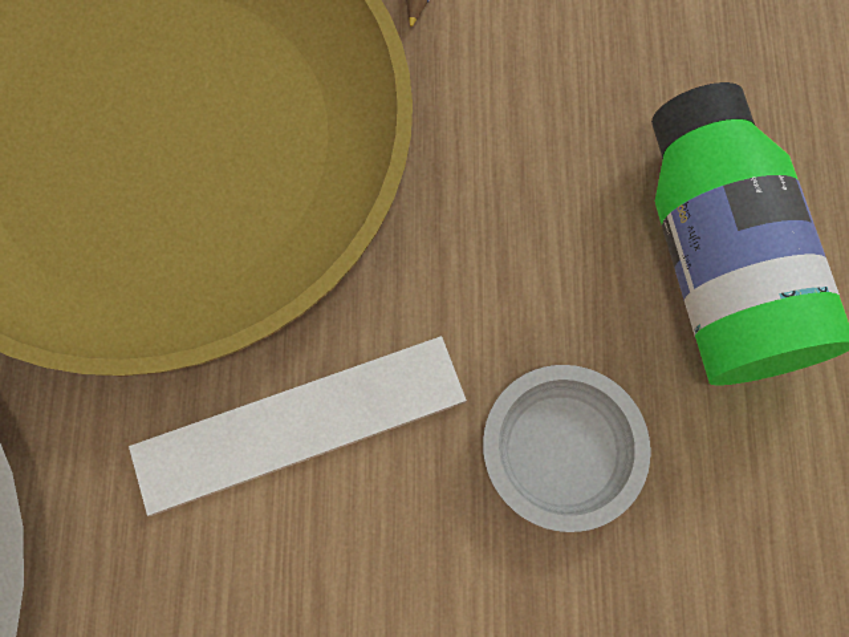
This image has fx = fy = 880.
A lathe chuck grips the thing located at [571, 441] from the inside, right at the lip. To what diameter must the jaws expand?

Around 0.04 metres

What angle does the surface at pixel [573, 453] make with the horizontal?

Around 0°

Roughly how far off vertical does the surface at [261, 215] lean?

Around 90°

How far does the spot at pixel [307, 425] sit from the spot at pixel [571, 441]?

Around 0.08 metres

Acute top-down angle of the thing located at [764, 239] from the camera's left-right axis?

Around 79°

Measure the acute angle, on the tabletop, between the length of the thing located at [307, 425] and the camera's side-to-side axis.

Around 20°

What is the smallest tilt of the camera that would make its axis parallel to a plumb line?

Around 17°

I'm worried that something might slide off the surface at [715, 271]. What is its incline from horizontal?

Around 50°

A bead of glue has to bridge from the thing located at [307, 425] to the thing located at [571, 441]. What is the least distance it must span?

Around 0.01 metres

